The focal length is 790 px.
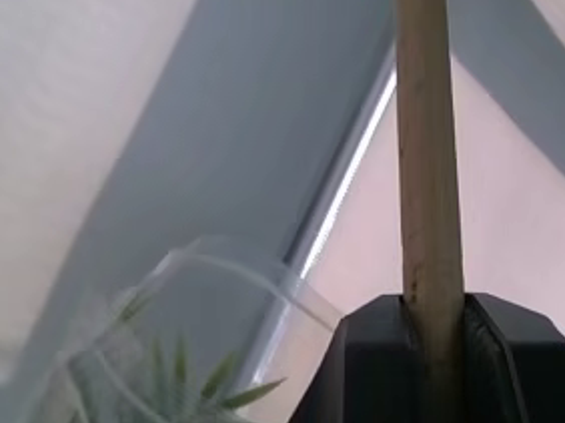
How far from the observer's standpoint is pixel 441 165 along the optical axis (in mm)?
100

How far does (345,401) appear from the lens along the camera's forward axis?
71 millimetres

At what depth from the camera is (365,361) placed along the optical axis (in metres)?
0.076

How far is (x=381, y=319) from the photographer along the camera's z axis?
0.288ft

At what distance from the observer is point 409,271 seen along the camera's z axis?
0.099 m

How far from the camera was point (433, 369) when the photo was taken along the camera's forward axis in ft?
0.284

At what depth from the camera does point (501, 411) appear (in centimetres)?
7.0

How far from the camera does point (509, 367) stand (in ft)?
0.240

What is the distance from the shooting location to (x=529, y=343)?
7.6 centimetres
